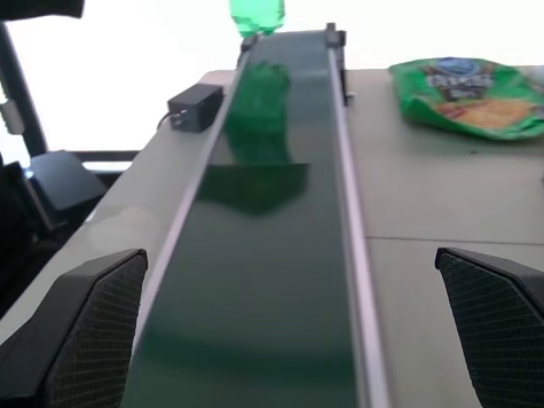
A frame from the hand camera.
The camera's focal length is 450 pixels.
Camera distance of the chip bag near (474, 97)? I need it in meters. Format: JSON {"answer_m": 0.466}
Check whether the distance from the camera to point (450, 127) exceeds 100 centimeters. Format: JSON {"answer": false}
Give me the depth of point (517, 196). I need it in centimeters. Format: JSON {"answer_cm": 34.8}
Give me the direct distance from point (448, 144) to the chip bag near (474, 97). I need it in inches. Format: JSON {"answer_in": 3.3}
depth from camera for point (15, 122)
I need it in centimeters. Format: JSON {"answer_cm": 98.4}
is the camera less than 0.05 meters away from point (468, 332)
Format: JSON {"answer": false}
